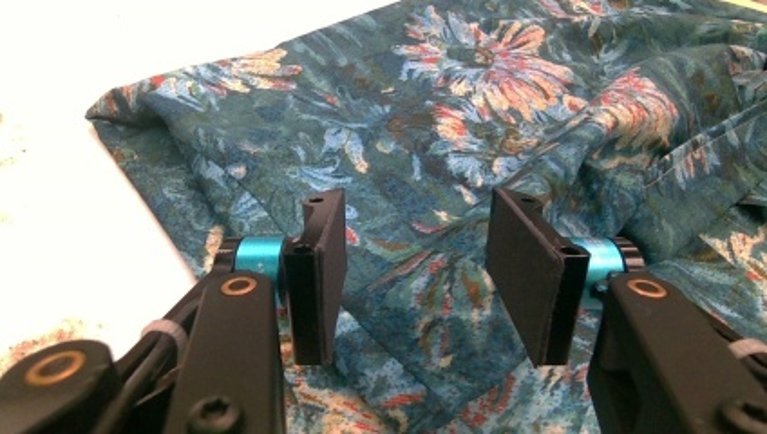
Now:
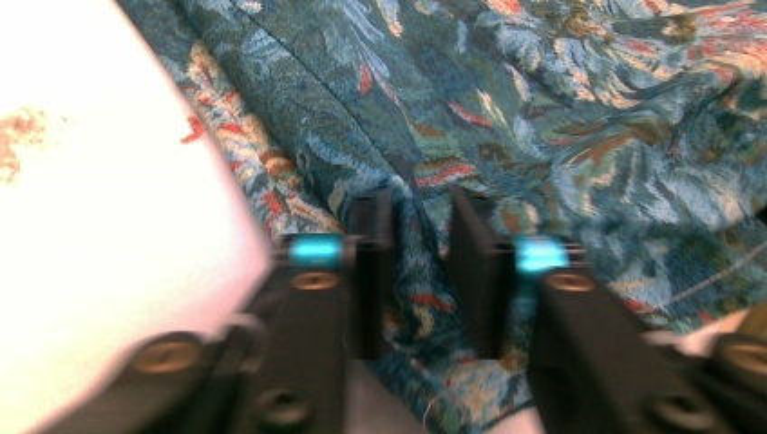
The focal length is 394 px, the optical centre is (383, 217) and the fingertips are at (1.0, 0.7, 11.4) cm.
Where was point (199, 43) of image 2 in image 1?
[214, 233]
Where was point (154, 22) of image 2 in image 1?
[175, 220]
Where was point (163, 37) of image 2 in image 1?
[183, 233]
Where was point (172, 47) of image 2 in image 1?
[190, 243]
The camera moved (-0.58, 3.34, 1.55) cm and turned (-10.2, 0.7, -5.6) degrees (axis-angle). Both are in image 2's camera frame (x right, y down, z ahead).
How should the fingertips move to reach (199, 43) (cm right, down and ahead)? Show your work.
Same point in image 1: (214, 233)
Lens distortion: small
Corrected for the turn = (214, 233) rotated by (10.2, -0.7, 5.6) degrees = (209, 145)
Shift in y = 145 − 43 = 102 px
Pixels from centre = 145 − 217 = -72 px
Depth = (focal length × move down − pixels from centre × move ahead) ÷ shift = (394 × 3.34 − (-72) × 1.55) ÷ 102 = (1315.96 − (-111.6)) ÷ 102 = 1427.56 ÷ 102 = 14.0 cm
Right of the camera = (x − centre x) × depth ÷ focal length = (199 − 383) × 14.0 ÷ 394 = -6.5 cm
Down from the camera = (y − centre y) × depth ÷ focal length = (43 − 217) × 14.0 ÷ 394 = -6.2 cm
From the fingertips = (right, down, depth) − fingertips = (-6.5, -6.2, 14.0) − (1.0, 0.7, 11.4) = (-7.5, -6.9, 2.6) cm
Is that point where the fingertips would close? no
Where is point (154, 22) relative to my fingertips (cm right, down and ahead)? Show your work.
Same point in image 1: (175, 220)
Lens distortion: small
Corrected for the turn = (175, 220) rotated by (10.2, -0.7, 5.6) degrees = (169, 128)
Shift in y = 128 − 22 = 106 px
Pixels from centre = 128 − 217 = -89 px
Depth = (focal length × move down − pixels from centre × move ahead) ÷ shift = (394 × 3.34 − (-89) × 1.55) ÷ 106 = (1315.96 − (-137.95)) ÷ 106 = 1453.91 ÷ 106 = 13.7 cm
Right of the camera = (x − centre x) × depth ÷ focal length = (154 − 383) × 13.7 ÷ 394 = -8.0 cm
Down from the camera = (y − centre y) × depth ÷ focal length = (22 − 217) × 13.7 ÷ 394 = -6.8 cm
From the fingertips = (right, down, depth) − fingertips = (-8.0, -6.8, 13.7) − (1.0, 0.7, 11.4) = (-9.0, -7.5, 2.3) cm
Is that point where the fingertips would close? no
